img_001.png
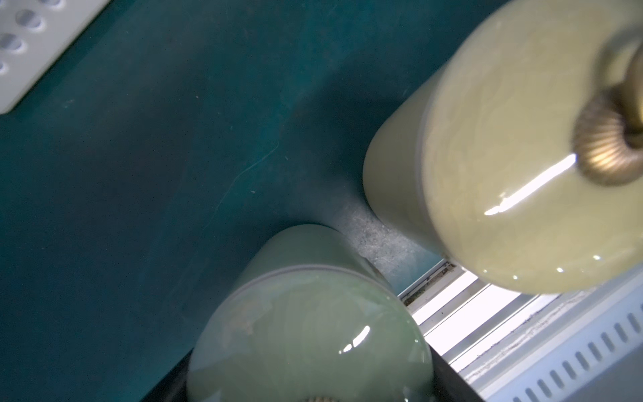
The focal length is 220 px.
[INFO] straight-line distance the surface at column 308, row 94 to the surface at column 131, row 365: 21.0 centimeters
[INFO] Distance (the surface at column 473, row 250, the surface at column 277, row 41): 14.3 centimeters
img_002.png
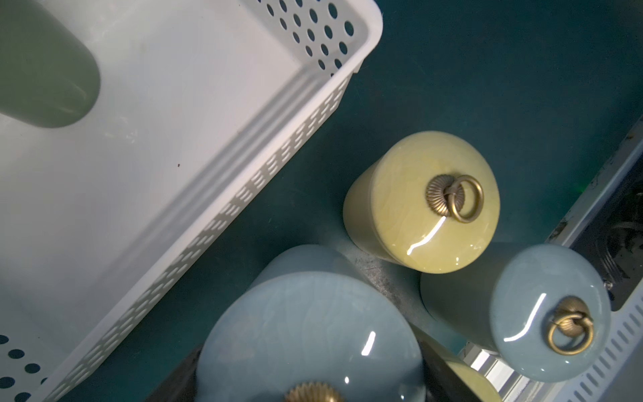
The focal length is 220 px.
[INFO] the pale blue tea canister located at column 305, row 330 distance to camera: 7.1 centimeters
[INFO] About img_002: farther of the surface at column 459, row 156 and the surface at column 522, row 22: the surface at column 522, row 22
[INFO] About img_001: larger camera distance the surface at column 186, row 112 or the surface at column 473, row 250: the surface at column 186, row 112
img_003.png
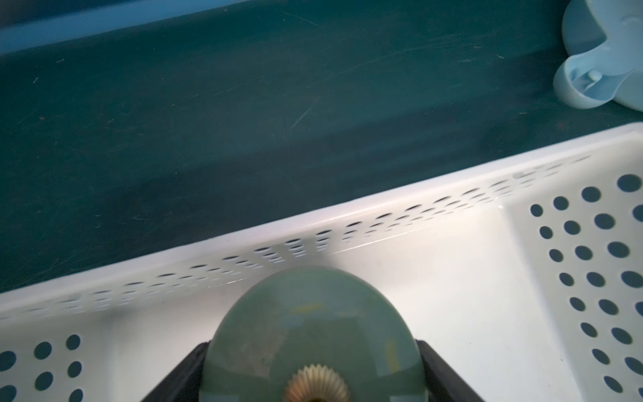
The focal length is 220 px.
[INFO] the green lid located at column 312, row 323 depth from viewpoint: 7.3 centimeters
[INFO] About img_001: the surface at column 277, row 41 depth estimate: 13.3 centimeters
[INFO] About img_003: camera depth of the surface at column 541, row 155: 9.9 centimeters
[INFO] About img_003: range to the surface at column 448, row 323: 15.6 centimeters
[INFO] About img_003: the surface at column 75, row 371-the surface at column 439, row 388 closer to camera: the surface at column 439, row 388
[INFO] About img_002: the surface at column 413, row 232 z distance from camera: 12.5 centimeters
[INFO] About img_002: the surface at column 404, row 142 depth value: 13.1 centimeters
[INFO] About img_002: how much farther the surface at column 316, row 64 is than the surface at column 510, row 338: 6.8 centimeters
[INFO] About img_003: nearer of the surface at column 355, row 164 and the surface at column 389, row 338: the surface at column 389, row 338
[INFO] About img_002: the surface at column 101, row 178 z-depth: 18.9 centimeters
